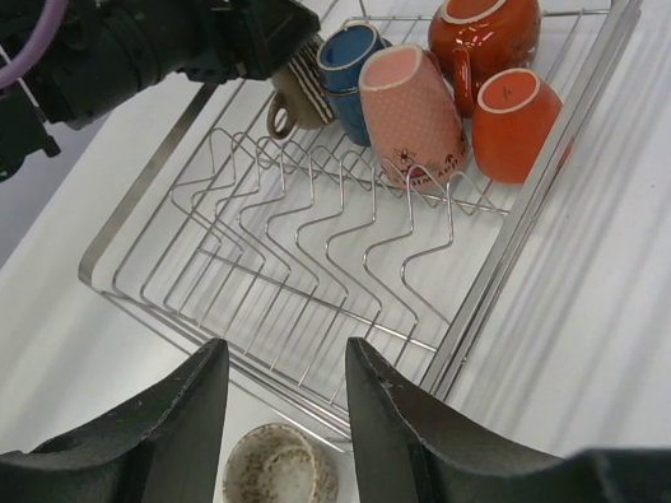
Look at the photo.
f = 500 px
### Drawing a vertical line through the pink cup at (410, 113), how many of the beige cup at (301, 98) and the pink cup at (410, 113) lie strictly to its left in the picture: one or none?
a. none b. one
b. one

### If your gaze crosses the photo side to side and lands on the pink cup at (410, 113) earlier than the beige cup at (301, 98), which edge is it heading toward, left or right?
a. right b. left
b. left

